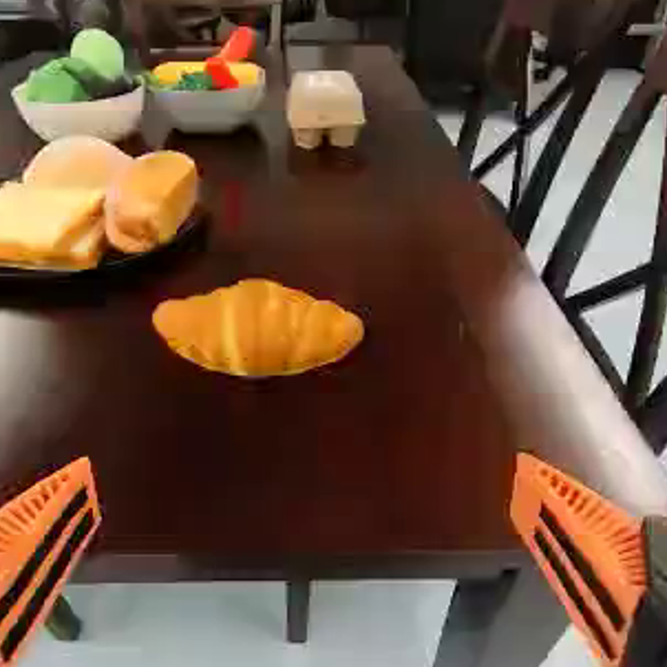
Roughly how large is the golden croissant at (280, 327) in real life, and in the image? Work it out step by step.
Real size ≈ 14.1 cm
Endpoints: (155, 327), (363, 327)
Size in the image = 363 − 155 = 208 px
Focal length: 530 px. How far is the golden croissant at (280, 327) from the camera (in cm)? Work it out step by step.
Depth = focal length × real size ÷ size in the image = 530 × 14.1 ÷ 208 = 35.9 cm
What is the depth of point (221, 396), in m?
0.340
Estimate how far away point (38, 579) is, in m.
0.143
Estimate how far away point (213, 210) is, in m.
0.546
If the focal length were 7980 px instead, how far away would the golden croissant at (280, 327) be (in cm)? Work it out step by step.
Depth = focal length × real size ÷ size in the image = 7980 × 14.1 ÷ 208 = 541.0 cm
